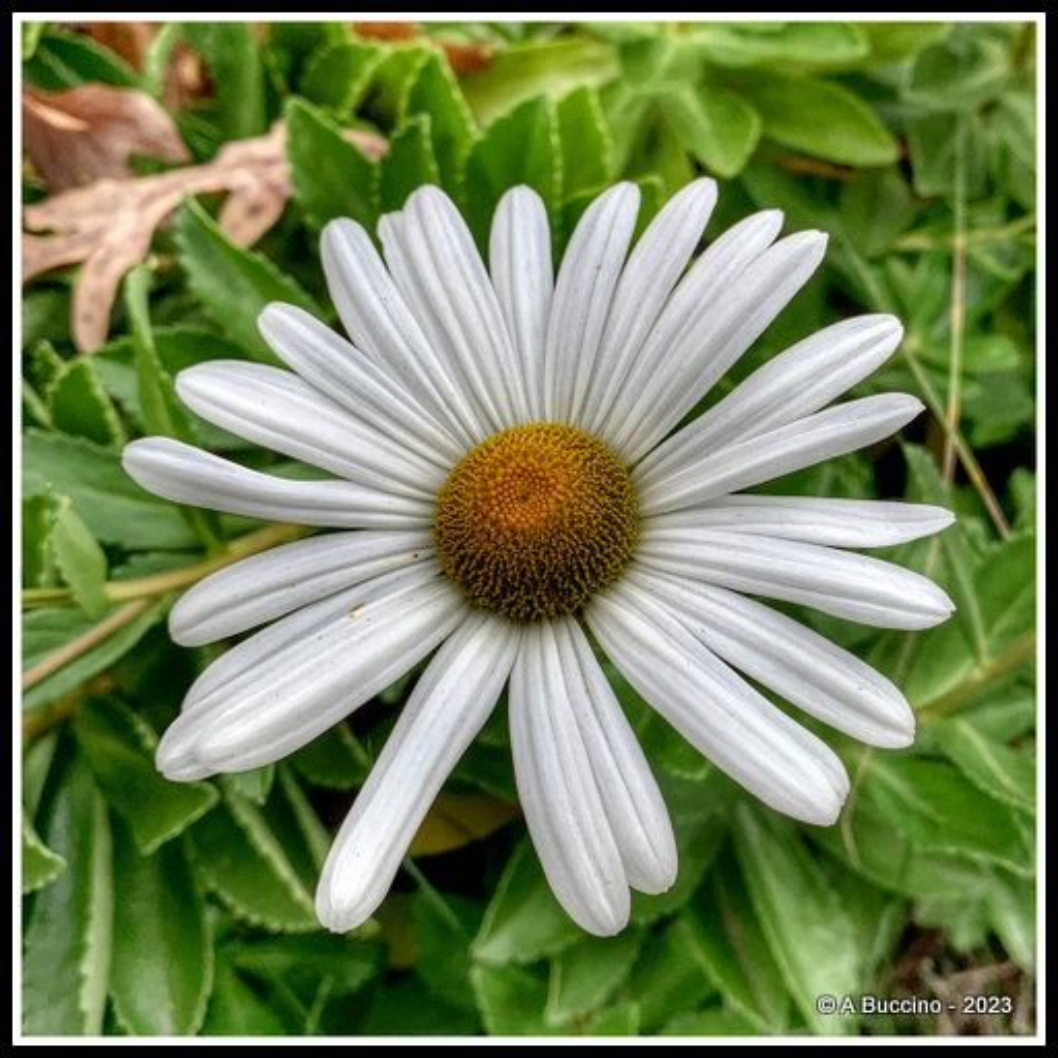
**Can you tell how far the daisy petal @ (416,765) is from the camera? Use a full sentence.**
The camera sees the daisy petal @ (416,765) at a depth of 5.0 inches.

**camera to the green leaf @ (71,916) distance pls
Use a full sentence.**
The estimated depth of the green leaf @ (71,916) from the camera is 6.5 inches.

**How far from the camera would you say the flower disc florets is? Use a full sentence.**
From the lens, the flower disc florets is about 5.2 inches away.

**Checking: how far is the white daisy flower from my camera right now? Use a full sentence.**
The estimated depth of the white daisy flower from the camera is 5.2 inches.

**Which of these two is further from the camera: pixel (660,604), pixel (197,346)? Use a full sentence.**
Measured from the camera, the farther of pixel (660,604) and pixel (197,346) is pixel (197,346).

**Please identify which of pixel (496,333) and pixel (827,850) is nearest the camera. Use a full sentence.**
When pixel (496,333) and pixel (827,850) are compared by distance to the camera, the closer is pixel (496,333).

